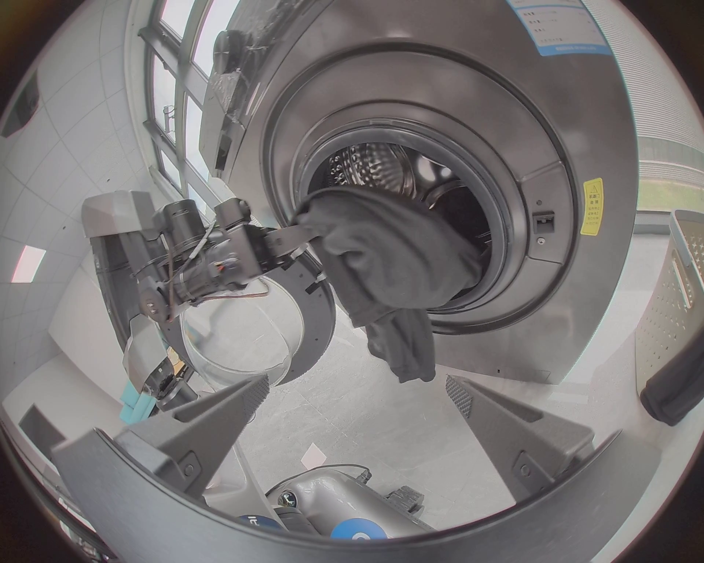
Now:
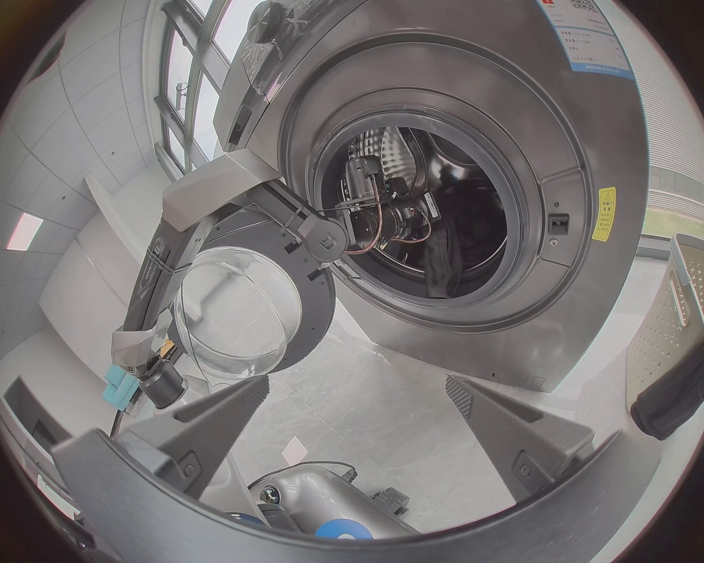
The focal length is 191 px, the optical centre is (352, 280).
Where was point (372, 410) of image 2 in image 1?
[382, 413]
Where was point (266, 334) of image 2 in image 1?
[272, 348]
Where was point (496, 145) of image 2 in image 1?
[469, 149]
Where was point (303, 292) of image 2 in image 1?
[303, 305]
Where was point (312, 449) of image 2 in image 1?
[328, 455]
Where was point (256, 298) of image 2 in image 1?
[259, 315]
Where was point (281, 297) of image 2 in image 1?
[283, 312]
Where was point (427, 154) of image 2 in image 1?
[412, 156]
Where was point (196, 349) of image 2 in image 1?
[206, 368]
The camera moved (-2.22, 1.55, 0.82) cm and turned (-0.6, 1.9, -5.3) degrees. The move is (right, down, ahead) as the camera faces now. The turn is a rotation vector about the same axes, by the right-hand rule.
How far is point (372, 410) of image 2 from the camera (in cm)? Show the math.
In image 1: (382, 413)
Lens distortion: too large to triangulate
Depth by eye ≈ 48.4 cm
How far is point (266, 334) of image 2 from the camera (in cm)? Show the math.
In image 1: (272, 348)
Lens distortion: too large to triangulate
Depth by eye ≈ 42.3 cm
